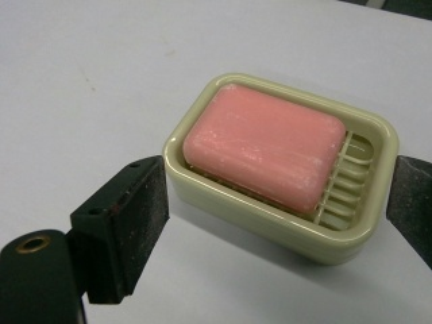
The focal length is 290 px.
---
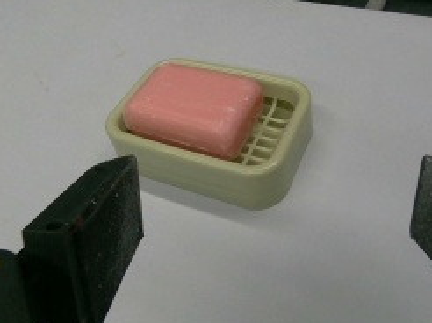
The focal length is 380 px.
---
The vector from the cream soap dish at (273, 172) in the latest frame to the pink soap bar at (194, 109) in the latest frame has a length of 60 mm.
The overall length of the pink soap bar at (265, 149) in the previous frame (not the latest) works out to 75 mm.
